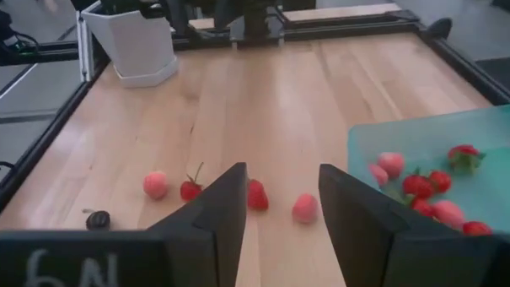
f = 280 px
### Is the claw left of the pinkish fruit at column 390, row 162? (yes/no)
yes

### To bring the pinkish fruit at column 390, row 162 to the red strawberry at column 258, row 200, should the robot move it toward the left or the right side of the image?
left

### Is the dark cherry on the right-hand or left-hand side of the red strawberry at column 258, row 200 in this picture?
left

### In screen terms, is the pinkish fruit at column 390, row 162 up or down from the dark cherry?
up

